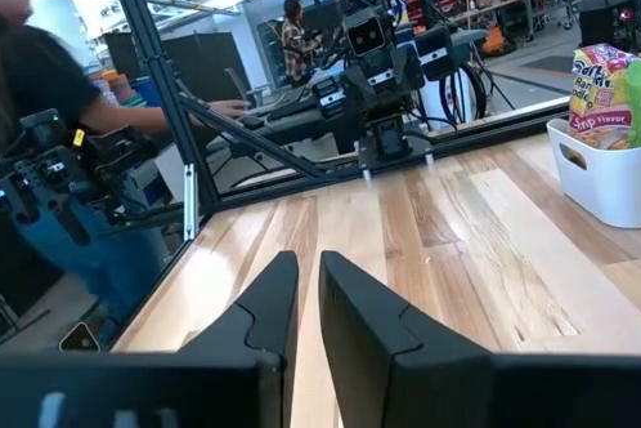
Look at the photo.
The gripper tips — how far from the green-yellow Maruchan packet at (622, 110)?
399 millimeters
